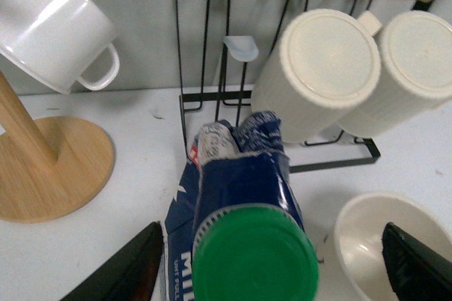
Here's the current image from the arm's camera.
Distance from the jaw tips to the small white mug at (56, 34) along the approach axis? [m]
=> Estimated 0.134m.
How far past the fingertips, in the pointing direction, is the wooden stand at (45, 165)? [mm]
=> Roughly 161mm ahead of the tips.
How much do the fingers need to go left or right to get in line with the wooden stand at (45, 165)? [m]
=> 0.190m to the left or so.
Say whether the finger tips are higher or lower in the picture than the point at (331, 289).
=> The finger tips are higher in the picture.
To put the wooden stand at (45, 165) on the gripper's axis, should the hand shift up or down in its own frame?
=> Shift down.
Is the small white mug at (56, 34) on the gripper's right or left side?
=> That's left.
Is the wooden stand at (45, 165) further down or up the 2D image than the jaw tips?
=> In the 2D image, the wooden stand at (45, 165) appears further up.
